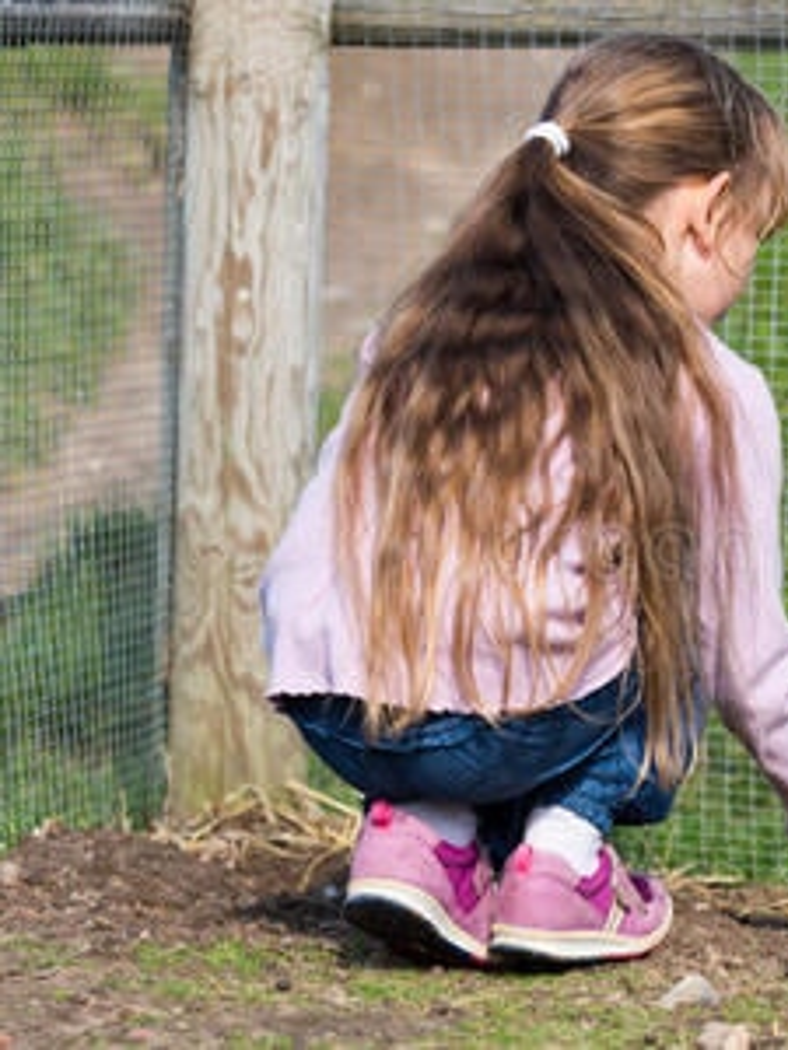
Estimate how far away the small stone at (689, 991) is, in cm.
552.0
